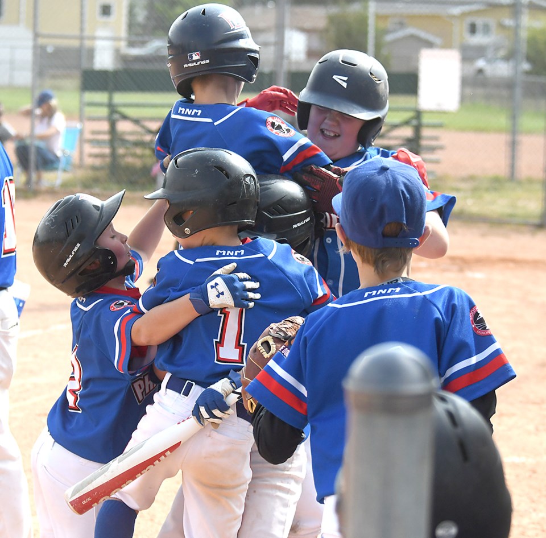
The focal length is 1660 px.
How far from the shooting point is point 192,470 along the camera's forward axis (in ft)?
17.6

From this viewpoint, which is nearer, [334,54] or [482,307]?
[334,54]

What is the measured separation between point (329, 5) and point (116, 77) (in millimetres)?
22452

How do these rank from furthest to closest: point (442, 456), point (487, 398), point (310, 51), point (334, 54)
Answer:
point (310, 51) → point (334, 54) → point (487, 398) → point (442, 456)

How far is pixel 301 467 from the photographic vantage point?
5898 mm

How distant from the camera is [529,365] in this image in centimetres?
1312

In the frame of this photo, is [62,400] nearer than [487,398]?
No

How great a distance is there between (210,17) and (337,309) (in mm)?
2202

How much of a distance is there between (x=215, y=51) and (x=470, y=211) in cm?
2166

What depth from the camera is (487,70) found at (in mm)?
69375

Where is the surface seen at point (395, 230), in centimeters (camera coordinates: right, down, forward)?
(33, -10, 445)

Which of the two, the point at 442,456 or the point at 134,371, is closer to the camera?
the point at 442,456

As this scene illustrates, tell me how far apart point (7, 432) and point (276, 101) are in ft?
5.81

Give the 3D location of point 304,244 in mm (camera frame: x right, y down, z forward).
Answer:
(119, -91, 6297)

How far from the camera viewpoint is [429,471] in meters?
2.13

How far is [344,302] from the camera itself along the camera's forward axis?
4453 mm

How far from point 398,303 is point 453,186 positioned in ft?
93.0

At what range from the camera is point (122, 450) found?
6020 millimetres

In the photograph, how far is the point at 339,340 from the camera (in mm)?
4324

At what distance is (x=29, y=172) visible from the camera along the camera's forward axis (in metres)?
27.5

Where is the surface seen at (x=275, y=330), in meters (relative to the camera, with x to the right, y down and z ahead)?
(0.01, 0.18, 4.82)

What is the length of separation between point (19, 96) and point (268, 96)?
58.1 m

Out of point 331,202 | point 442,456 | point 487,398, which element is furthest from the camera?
point 331,202
